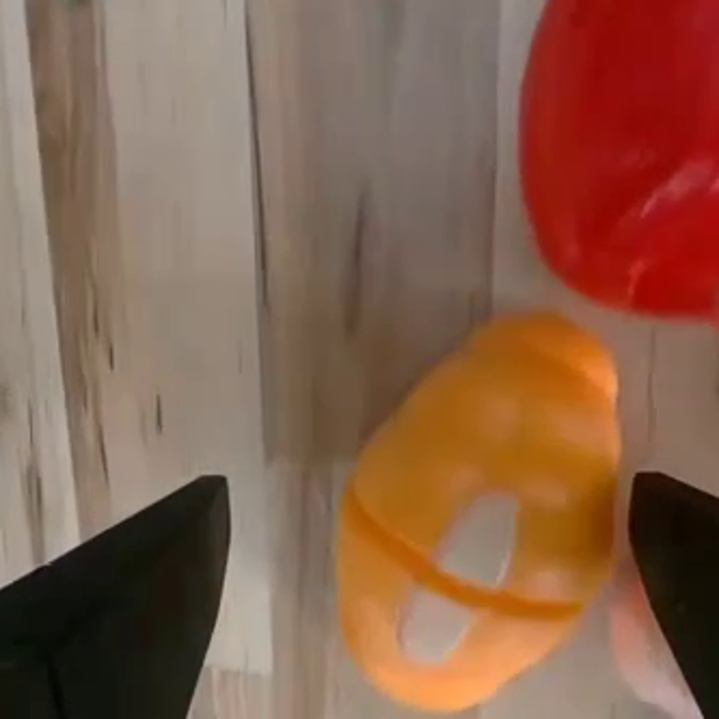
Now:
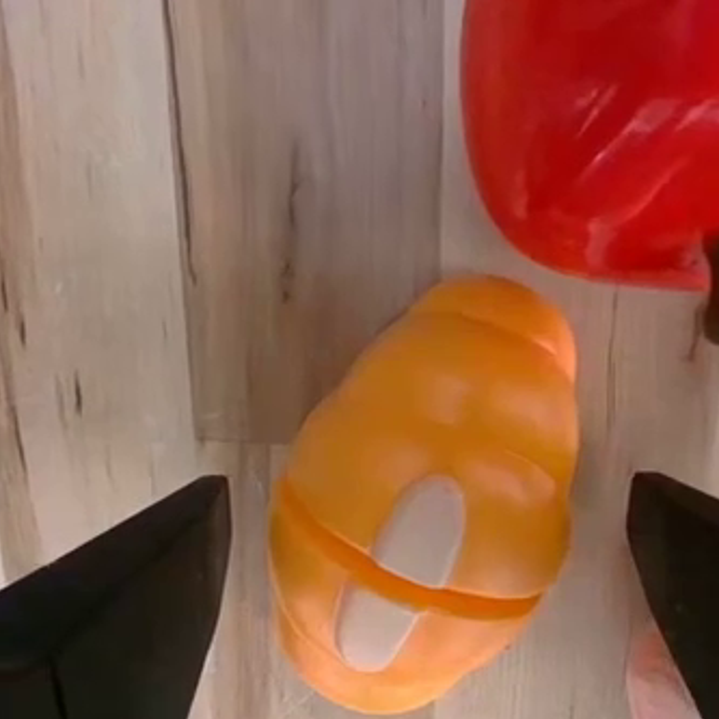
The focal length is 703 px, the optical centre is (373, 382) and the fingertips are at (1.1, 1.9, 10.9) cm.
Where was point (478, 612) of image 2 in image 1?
[528, 615]
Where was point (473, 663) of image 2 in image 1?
[523, 663]
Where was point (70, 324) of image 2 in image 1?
[154, 350]
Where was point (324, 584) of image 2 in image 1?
[388, 586]
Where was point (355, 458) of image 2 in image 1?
[416, 473]
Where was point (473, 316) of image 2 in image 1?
[522, 348]
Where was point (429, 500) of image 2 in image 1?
[485, 512]
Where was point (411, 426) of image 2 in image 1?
[467, 445]
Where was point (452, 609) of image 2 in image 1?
[504, 612]
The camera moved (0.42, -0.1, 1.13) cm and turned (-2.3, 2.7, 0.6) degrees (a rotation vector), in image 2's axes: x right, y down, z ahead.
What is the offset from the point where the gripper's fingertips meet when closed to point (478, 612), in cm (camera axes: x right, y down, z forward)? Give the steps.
Match in image 1: (528, 615)
Lens distortion: small
Without the rotation = (528, 615) rotated by (2.3, -2.7, -0.6) degrees = (494, 581)
Shift in y = 581 - 612 = -31 px
Pixels from centre = 581 - 382 = 199 px
Depth = (focal length * move down - pixels from centre * move ahead) / shift = (703 * (-0.1) - 199 * 1.13) / (-31) = (-70.3 - 224.87) / (-31) = -295.17 / (-31) = 9.5 cm
Right of the camera = (x - centre x) * depth / focal length = (478 - 373) * 9.5 / 703 = 1.4 cm
Down from the camera = (y - centre y) * depth / focal length = (612 - 382) * 9.5 / 703 = 3.1 cm
From the fingertips = (right, down, depth) - fingertips = (1.4, 3.1, 9.5) - (1.1, 1.9, 10.9) = (0.3, 1.2, -1.4) cm
Between the fingers? yes
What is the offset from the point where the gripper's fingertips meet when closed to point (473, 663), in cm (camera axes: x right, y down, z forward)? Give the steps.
Match in image 1: (523, 663)
Lens distortion: small
Without the rotation = (523, 663) rotated by (2.3, -2.7, -0.6) degrees = (489, 627)
Shift in y = 627 - 663 = -36 px
Pixels from centre = 627 - 382 = 245 px
Depth = (focal length * move down - pixels from centre * move ahead) / shift = (703 * (-0.1) - 245 * 1.13) / (-36) = (-70.3 - 276.85) / (-36) = -347.15 / (-36) = 9.6 cm
Right of the camera = (x - centre x) * depth / focal length = (473 - 373) * 9.6 / 703 = 1.4 cm
Down from the camera = (y - centre y) * depth / focal length = (663 - 382) * 9.6 / 703 = 3.8 cm
From the fingertips = (right, down, depth) - fingertips = (1.4, 3.8, 9.6) - (1.1, 1.9, 10.9) = (0.3, 1.9, -1.3) cm
Between the fingers? maybe
